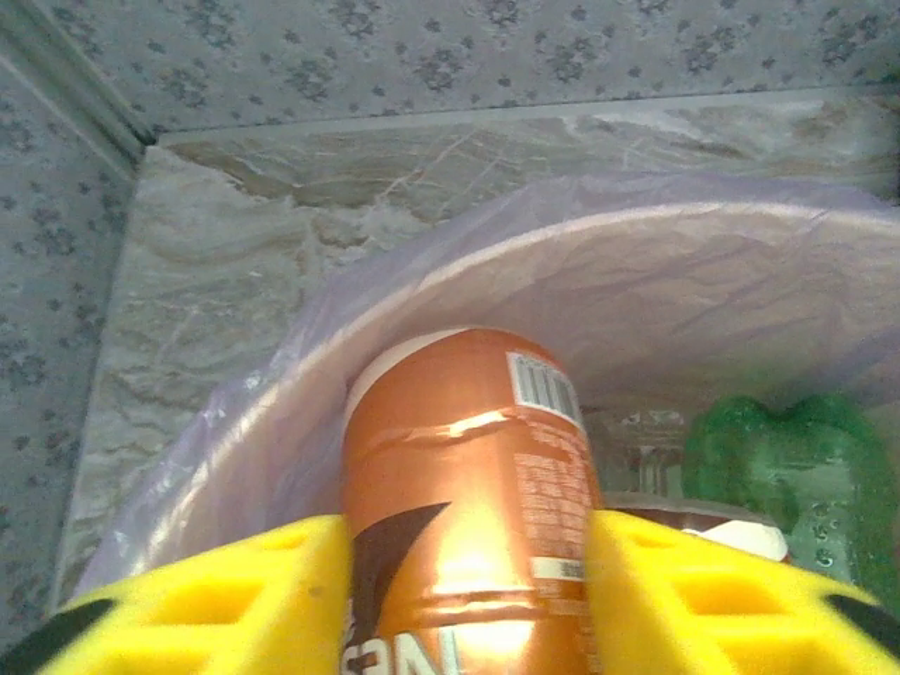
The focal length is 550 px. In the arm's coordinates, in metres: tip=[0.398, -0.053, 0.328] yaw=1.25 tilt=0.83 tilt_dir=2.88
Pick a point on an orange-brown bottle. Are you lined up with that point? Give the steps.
Orange-brown bottle: at (464, 466)
Going straight down, the gripper lands at: (468, 547)
Offset right in the picture: about -0.001 m
Offset up in the picture: about 0.015 m
Picture right, in the arm's axes = (cos(yaw), sin(yaw)) = (cos(1.25), sin(1.25)) = (0.315, 0.949)
Picture up, in the arm's axes = (-sin(yaw), cos(yaw)) = (-0.949, 0.315)
Move = offset right * picture right + offset up * picture up = -0.001 * (0.315, 0.949) + 0.015 * (-0.949, 0.315) = (-0.015, 0.004) m
Target = tip + move = (0.398, -0.053) + (-0.015, 0.004) = (0.383, -0.049) m
Length of the move = sqrt((-0.015)^2 + 0.004^2) = 0.016 m
Lined up (within 0.02 m)? 0.016 < 0.02, so yes
